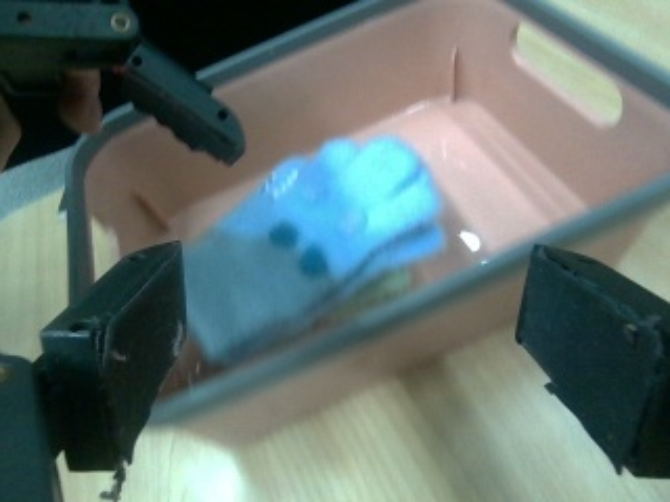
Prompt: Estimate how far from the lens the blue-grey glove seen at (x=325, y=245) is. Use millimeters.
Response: 201 millimeters, roughly.

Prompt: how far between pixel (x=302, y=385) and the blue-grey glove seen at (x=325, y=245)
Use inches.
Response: Straight line: 2.4 inches.

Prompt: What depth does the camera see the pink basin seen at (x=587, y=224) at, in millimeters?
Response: Roughly 164 millimeters from the viewpoint.

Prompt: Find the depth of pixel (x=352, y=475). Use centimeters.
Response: 21.1 centimeters.

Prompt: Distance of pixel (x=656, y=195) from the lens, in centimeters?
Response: Pixel (x=656, y=195) sits about 16.7 centimeters away.

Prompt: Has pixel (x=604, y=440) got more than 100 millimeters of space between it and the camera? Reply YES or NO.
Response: NO

